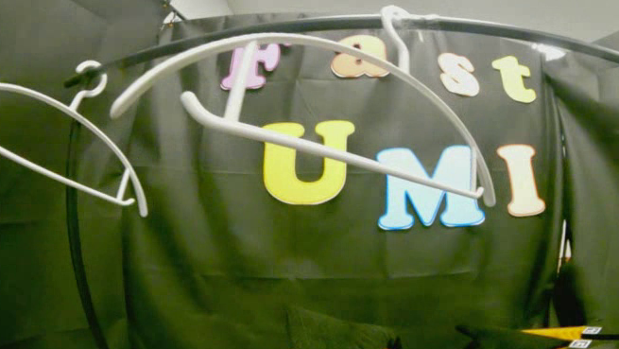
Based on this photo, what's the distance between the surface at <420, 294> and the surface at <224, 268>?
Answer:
64.8 centimetres.
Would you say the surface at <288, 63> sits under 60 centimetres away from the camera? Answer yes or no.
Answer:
No.
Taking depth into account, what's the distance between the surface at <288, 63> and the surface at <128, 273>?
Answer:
100.8 centimetres.
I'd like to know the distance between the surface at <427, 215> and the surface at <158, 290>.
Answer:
96.2 centimetres.
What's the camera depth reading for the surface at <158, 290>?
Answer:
89.2 centimetres.
